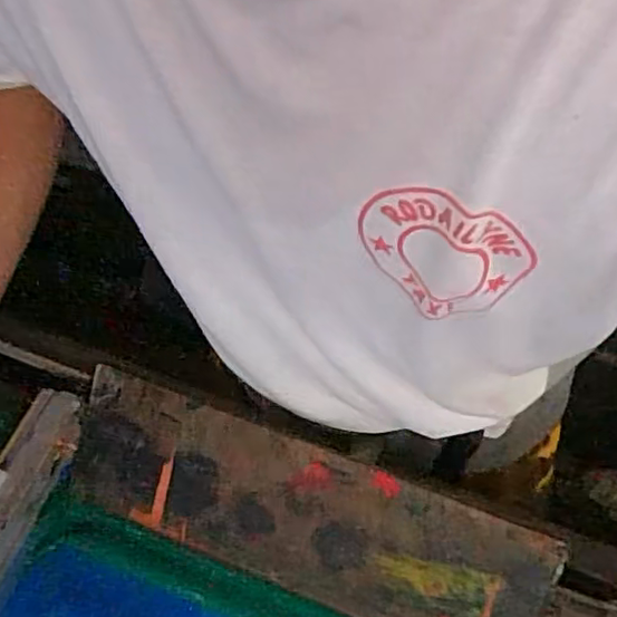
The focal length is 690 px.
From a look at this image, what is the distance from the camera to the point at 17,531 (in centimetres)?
55.0

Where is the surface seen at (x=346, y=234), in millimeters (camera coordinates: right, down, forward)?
(17, -32, 318)

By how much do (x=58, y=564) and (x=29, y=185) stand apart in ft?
0.973

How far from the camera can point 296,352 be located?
454mm

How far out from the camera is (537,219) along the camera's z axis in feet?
0.847

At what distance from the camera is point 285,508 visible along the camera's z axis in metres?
0.514

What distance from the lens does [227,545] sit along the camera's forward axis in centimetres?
52.1

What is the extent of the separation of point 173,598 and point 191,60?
41.5cm

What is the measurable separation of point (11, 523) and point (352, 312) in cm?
36.0

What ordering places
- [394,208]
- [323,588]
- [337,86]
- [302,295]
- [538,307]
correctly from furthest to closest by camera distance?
[323,588] → [302,295] → [538,307] → [394,208] → [337,86]

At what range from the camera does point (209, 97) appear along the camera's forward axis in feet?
0.904

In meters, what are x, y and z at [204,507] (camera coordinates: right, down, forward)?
(-0.081, 0.156, 0.527)

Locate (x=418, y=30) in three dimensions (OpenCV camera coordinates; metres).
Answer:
(0.033, -0.083, 0.218)

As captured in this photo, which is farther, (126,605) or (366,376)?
(126,605)

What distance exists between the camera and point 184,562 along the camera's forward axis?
20.98 inches

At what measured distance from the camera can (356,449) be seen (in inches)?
21.84

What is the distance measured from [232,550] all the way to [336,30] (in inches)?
16.04

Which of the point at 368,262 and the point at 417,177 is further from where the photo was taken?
the point at 368,262

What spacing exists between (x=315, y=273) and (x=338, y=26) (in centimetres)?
15.0

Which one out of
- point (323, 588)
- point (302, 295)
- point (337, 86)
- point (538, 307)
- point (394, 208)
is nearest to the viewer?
point (337, 86)

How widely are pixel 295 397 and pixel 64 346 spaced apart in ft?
0.795

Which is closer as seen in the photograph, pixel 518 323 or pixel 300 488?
pixel 518 323

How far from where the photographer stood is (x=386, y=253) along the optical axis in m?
0.313
